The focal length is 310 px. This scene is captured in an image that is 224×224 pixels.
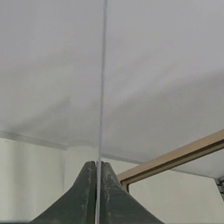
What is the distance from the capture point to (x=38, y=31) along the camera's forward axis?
0.497m

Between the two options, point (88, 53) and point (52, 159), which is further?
point (52, 159)

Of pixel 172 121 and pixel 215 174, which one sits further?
pixel 215 174

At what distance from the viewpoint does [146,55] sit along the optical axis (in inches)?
22.91

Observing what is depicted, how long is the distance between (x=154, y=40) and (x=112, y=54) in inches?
3.07

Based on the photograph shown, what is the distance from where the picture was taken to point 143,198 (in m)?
0.796

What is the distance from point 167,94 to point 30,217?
1.259 feet

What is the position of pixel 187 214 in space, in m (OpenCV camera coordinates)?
(0.213, 0.290, 0.867)

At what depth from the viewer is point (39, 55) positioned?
53.4cm

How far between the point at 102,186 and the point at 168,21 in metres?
0.467

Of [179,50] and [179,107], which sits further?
[179,107]

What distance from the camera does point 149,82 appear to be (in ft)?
2.107

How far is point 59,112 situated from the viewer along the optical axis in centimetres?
66.1

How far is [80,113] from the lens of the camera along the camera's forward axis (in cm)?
67.7

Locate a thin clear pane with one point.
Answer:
(105,34)

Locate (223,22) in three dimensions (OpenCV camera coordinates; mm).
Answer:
(195, -156, 556)

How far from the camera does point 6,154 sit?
0.633m

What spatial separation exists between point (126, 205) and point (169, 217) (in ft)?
2.577
